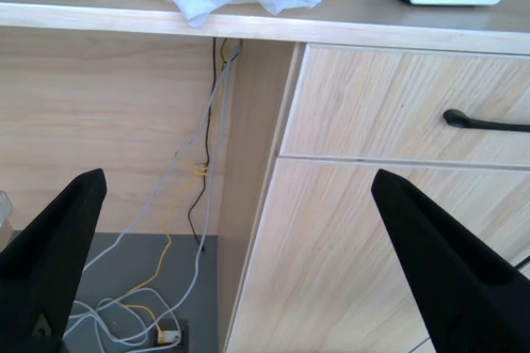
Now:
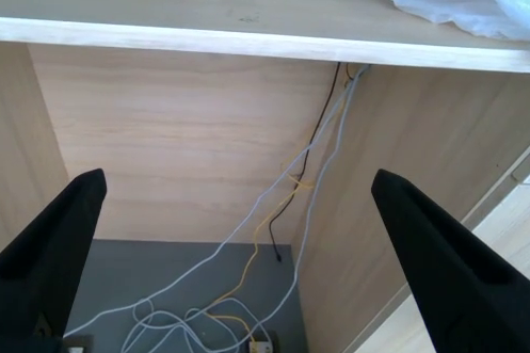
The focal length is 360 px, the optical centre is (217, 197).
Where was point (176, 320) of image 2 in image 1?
[87, 309]
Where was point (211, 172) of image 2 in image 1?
[119, 161]
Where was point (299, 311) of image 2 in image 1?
[215, 302]
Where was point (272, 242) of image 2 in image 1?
[192, 233]
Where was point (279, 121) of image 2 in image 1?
[174, 108]
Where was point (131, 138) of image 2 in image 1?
[30, 126]
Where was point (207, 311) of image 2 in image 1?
[120, 301]
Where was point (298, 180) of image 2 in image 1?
[201, 168]
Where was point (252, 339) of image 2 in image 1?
[158, 328]
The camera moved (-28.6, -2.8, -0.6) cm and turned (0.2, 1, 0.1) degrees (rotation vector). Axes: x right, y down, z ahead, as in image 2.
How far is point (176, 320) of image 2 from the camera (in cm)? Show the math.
Match in image 1: (87, 309)
Lens distortion: small
Without the rotation = (87, 309) rotated by (-0.2, -1, -0.1) degrees = (80, 311)
Disparity in x = 80 - 176 = -96 px
Pixels from centre = 80 - 217 = -137 px
Depth = (focal length × move right - pixels from centre × move ahead) / disparity = (360 × (-28.6) - (-137) × (-0.6)) / (-96) = (-10296 - 82.2) / (-96) = -10378.2 / (-96) = 108.1 cm
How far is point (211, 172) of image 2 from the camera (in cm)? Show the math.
Match in image 1: (119, 161)
Lens distortion: small
Without the rotation = (119, 161) rotated by (-0.2, -1, -0.1) degrees = (112, 162)
Disparity in x = 112 - 211 = -99 px
Pixels from centre = 112 - 217 = -105 px
Depth = (focal length × move right - pixels from centre × move ahead) / disparity = (360 × (-28.6) - (-105) × (-0.6)) / (-99) = (-10296 - 63) / (-99) = -10359 / (-99) = 104.6 cm
